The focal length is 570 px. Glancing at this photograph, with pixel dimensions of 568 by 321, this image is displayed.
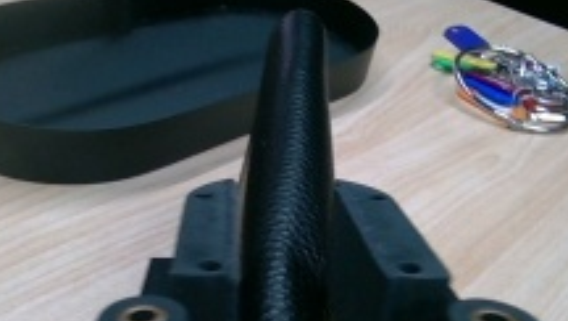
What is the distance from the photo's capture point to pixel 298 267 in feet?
0.329

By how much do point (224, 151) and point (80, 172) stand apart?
0.258 ft

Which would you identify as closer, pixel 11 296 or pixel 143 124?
pixel 11 296

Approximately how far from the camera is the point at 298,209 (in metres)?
0.118

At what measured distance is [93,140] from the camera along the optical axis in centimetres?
24.9

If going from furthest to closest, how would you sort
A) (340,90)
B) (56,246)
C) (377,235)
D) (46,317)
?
(340,90)
(56,246)
(46,317)
(377,235)

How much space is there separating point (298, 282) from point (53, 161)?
187mm

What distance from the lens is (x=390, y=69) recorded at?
0.427 meters

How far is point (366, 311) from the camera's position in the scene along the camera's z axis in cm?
8.2

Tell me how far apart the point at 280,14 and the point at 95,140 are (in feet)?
0.830

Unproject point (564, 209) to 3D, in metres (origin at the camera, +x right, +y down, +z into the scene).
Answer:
(0.146, 0.026, 0.314)

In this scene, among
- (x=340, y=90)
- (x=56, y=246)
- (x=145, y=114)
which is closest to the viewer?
(x=56, y=246)

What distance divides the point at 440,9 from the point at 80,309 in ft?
1.518

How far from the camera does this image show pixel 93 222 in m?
0.240

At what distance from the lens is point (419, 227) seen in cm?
28.0

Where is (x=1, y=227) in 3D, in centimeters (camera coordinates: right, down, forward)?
(-11.9, 2.8, 22.8)

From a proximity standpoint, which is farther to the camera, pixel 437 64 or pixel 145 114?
pixel 437 64

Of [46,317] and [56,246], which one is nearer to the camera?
[46,317]

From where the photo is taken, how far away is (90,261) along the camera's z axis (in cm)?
22.2

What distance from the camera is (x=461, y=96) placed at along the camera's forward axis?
1.327ft

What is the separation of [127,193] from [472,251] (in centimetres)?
16.2

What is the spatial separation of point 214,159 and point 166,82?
82mm

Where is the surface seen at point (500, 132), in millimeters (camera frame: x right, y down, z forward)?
(134, -17, 373)
